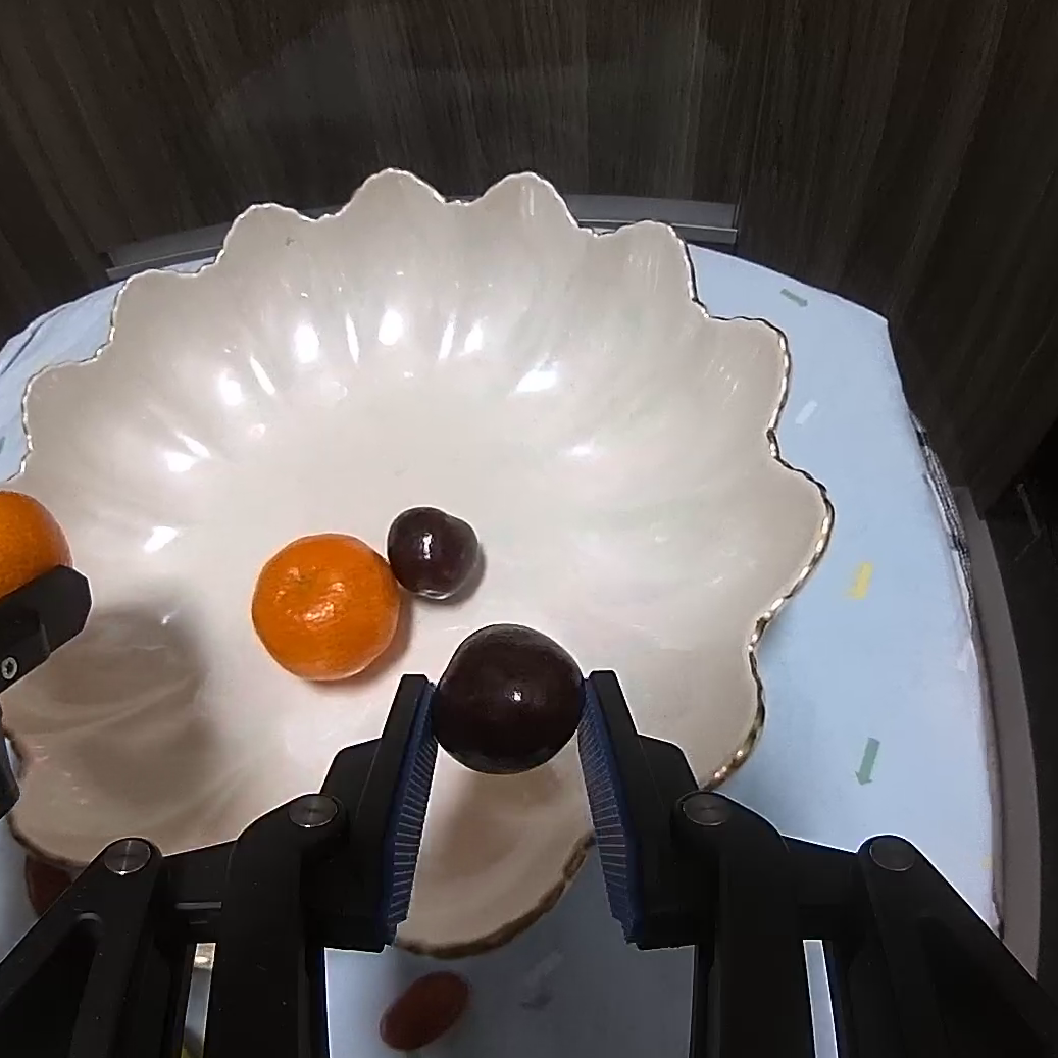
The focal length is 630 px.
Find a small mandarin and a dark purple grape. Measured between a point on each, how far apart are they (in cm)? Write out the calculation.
Small mandarin: at (323, 600), depth ≈ 17.5 cm
Dark purple grape: at (505, 710), depth ≈ 10.7 cm
Gap in the image plane ≈ 5.3 cm
Depth gap = 17.5 - 10.7 = 6.8 cm
Straight-line distance = sqrt(gap in the image plane^2 + depth gap^2) = sqrt(5.3^2 + 6.8^2) = 8.6 cm
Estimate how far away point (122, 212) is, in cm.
45.1
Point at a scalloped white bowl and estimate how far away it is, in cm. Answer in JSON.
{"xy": [488, 360], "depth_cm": 25.8}
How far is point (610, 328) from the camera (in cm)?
22.7
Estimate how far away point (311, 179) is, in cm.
43.4
